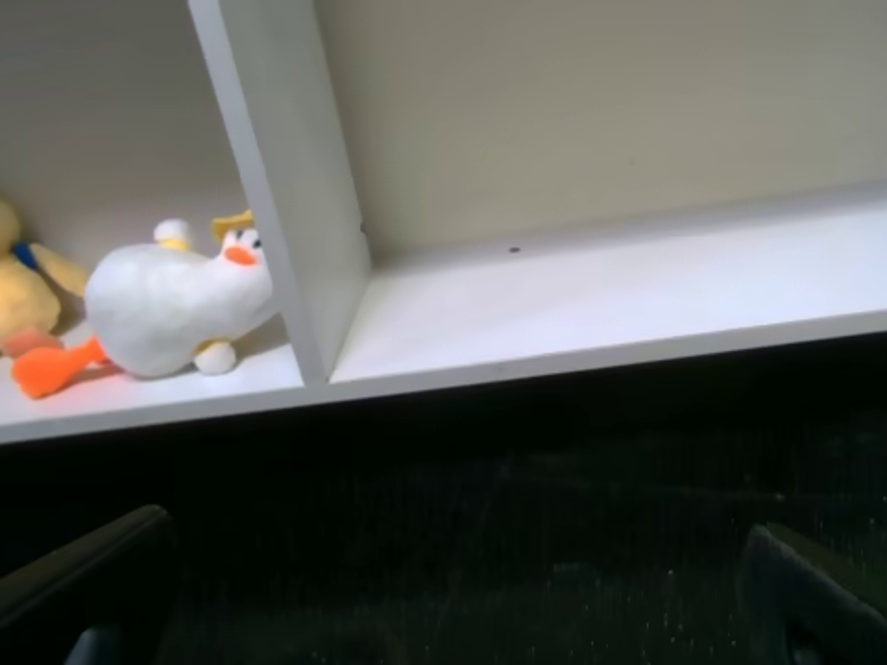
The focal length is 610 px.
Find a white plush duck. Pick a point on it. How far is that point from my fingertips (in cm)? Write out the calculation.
Where the fingertips would meet: pixel (468, 524), depth ≈ 9.9 cm
White plush duck: pixel (176, 302), depth ≈ 32.7 cm
Forward = object depth - fingertip depth = 32.7 - 9.9 = 22.8 cm
Right of the fingertips ≈ -15.7 cm
Down from the fingertips ≈ -5.0 cm
Total distance = √(forward² + right² + down²) = √(22.8² + (-15.7)² + (-5.0)²) = 28.1 cm
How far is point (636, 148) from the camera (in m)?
0.461
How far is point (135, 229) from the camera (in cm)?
44.2
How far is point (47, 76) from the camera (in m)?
0.394
